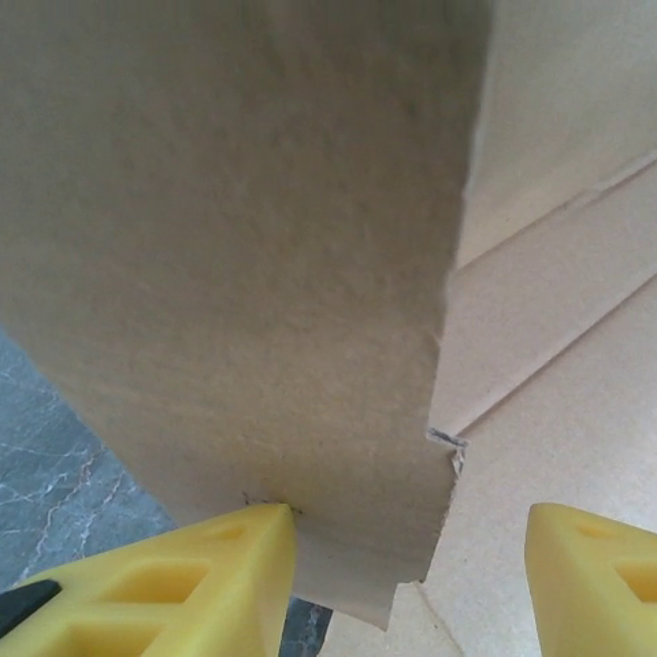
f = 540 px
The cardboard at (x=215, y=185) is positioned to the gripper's left.
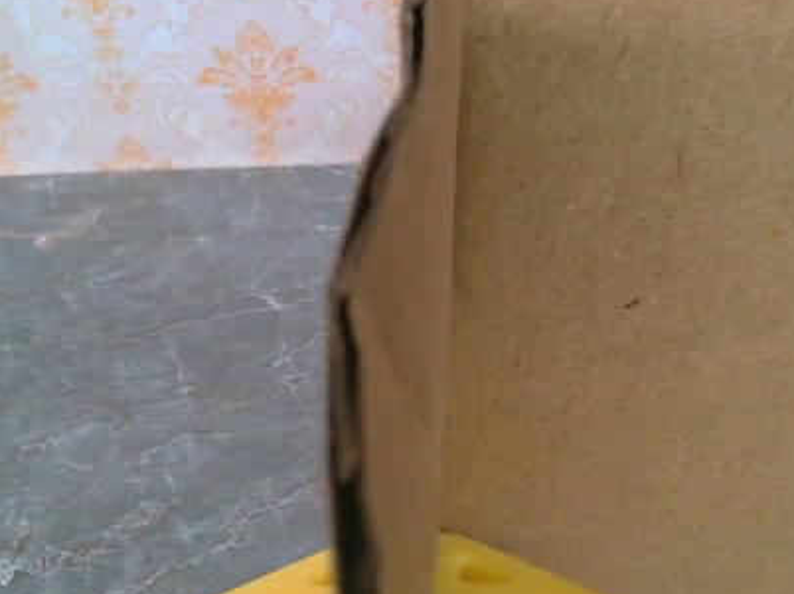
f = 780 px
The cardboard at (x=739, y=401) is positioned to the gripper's right.
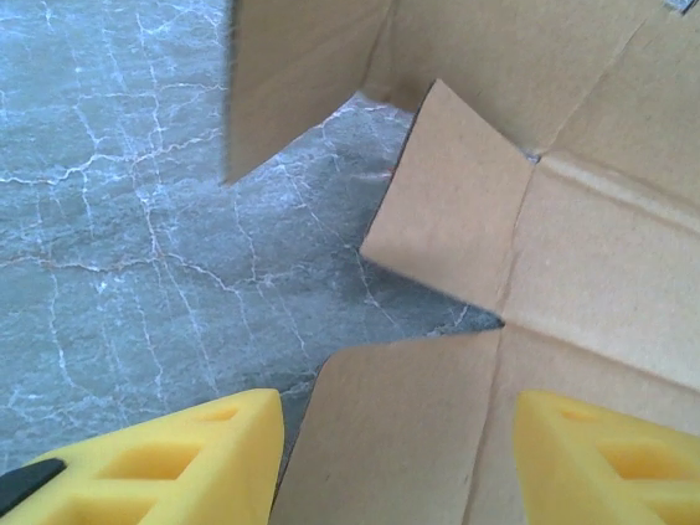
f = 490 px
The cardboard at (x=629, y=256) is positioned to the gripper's right.
